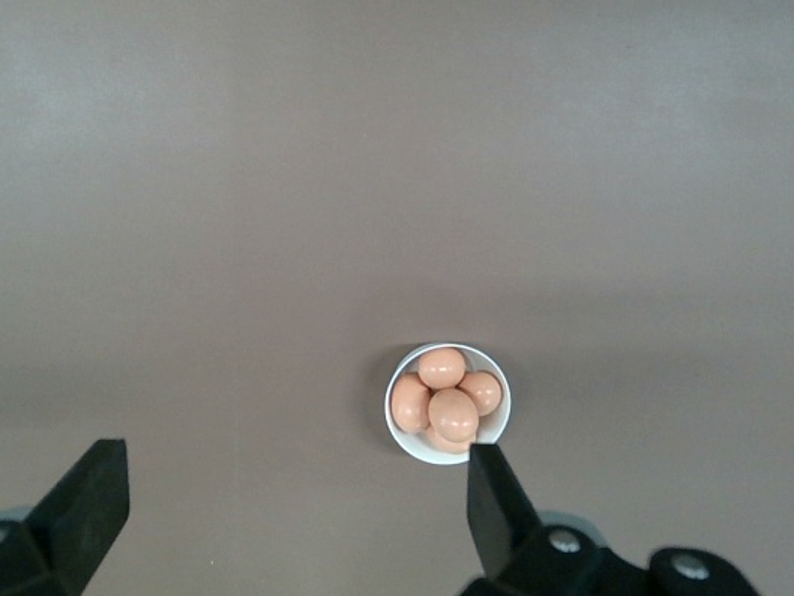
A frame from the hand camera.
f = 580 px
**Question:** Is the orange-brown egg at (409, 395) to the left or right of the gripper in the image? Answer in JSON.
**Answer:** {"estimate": "right"}

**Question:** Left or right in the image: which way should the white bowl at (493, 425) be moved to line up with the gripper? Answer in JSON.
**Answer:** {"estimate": "left"}

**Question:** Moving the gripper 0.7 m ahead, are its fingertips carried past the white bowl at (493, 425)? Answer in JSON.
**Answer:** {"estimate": true}

